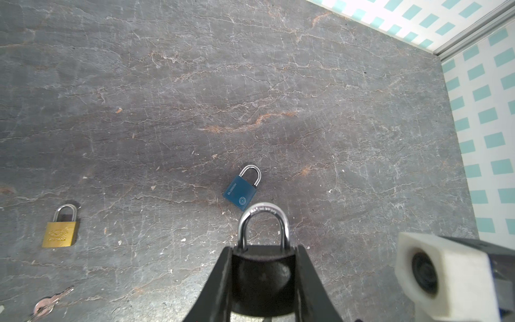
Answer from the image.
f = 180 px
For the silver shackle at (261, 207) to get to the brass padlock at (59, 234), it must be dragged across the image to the left.
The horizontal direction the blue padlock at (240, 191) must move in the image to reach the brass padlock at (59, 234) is left.
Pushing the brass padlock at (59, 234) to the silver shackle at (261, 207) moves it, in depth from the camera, closer
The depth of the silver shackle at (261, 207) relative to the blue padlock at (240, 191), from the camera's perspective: closer.
